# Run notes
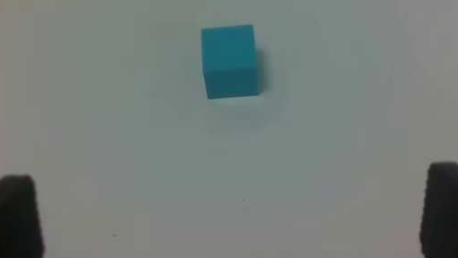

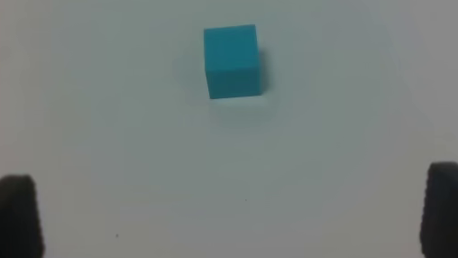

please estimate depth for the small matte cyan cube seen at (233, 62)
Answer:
roughly 40.8 cm
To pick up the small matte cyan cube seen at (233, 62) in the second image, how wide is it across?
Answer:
roughly 4.2 cm
